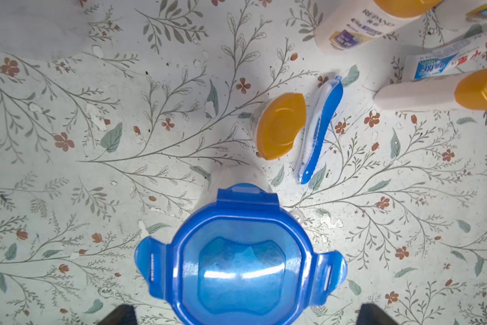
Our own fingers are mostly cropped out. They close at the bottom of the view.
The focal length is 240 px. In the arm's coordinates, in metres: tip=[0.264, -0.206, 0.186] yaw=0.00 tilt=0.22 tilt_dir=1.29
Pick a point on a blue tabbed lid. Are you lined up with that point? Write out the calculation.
Blue tabbed lid: at (241, 262)
Where the gripper would land: (249, 268)
Offset right in the image ≈ -0.004 m
Offset up in the image ≈ 0.004 m
Image right, in the arm's axes = (cos(yaw), sin(yaw)) = (cos(0.00), sin(0.00)) = (1.000, 0.000)
Image up, in the arm's axes = (-sin(yaw), cos(yaw)) = (0.000, 1.000)
Move = offset right · image right + offset up · image up = -0.004 · (1.000, 0.000) + 0.004 · (0.000, 1.000) = (-0.004, 0.004) m
New position = tip + move = (0.264, -0.206) + (-0.004, 0.004) = (0.260, -0.202) m
Distance to move = √((-0.004)² + 0.004²) = 0.006 m
Lined up (within 0.02 m)? 0.006 < 0.02, so yes
